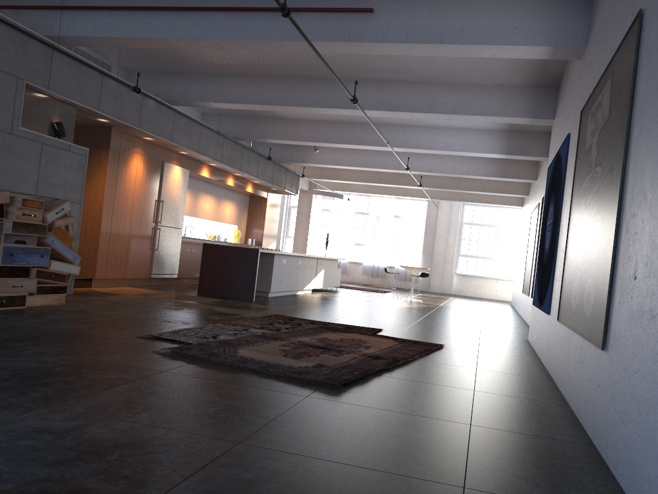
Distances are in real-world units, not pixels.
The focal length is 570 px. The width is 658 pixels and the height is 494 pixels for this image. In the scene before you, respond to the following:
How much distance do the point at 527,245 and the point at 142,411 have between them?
519 inches

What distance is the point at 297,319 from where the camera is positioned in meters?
8.22

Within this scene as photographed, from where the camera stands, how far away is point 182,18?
712 centimetres

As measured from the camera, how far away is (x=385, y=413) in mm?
3671

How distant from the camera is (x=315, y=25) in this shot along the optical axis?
6714 millimetres

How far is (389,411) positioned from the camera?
374 centimetres

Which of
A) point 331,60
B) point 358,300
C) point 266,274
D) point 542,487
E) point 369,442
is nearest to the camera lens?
point 542,487

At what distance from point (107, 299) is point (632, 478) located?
290 inches

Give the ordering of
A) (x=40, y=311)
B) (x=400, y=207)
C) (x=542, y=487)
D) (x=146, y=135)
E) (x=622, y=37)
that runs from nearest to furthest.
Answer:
1. (x=542, y=487)
2. (x=622, y=37)
3. (x=40, y=311)
4. (x=146, y=135)
5. (x=400, y=207)

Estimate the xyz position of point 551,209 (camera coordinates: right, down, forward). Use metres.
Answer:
(2.65, -0.67, 7.60)

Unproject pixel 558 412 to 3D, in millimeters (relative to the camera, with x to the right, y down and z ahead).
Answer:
(1532, 1144, 4254)

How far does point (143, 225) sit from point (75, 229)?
244 cm

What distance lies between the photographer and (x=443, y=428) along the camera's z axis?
11.5 feet

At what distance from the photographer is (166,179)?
1119 centimetres

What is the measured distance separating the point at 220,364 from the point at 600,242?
303cm

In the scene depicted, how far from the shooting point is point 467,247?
2339cm

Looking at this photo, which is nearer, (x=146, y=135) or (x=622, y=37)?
(x=622, y=37)

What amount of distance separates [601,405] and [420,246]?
66.1ft

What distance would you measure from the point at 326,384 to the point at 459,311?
10055 millimetres

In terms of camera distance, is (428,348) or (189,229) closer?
(428,348)

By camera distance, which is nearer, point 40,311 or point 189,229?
point 40,311

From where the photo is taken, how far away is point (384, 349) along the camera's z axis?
6214 mm

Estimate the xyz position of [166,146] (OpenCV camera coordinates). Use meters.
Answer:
(-3.58, -2.16, 10.90)
